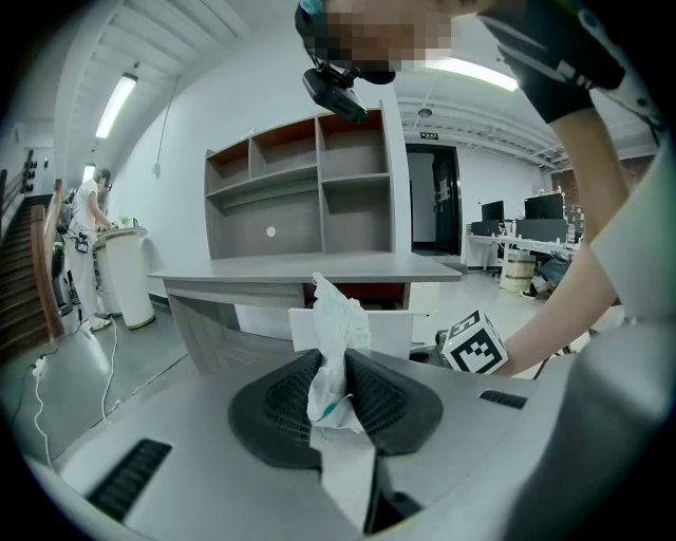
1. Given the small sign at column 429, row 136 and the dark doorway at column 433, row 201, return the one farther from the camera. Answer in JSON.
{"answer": "dark doorway"}
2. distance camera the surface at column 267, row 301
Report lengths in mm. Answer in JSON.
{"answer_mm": 364}
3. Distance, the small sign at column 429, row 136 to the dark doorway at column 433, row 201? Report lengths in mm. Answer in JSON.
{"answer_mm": 1854}
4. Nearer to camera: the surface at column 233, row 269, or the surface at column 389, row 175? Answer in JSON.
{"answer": "surface at column 233, row 269"}
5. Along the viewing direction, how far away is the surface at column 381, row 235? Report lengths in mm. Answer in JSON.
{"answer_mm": 676}
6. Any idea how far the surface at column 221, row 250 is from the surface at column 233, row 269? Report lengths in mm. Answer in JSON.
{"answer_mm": 535}
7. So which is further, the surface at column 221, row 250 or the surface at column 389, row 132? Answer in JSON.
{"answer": "surface at column 221, row 250"}
